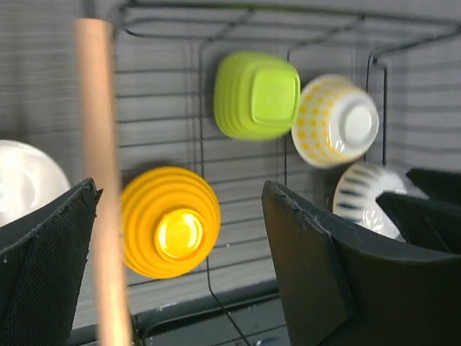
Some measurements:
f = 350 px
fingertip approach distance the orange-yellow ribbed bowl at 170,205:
0.090 m
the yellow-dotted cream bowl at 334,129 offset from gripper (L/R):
0.173 m to the right
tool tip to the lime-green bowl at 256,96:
0.234 m
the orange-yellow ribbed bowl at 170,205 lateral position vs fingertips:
0.016 m to the left
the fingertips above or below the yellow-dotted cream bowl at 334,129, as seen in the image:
below
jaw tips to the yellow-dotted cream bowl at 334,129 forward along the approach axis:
0.185 m
